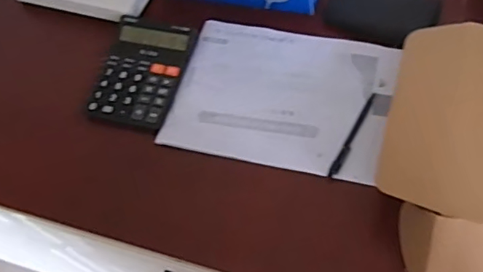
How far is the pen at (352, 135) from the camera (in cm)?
66.9
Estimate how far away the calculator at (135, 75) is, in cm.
72.8
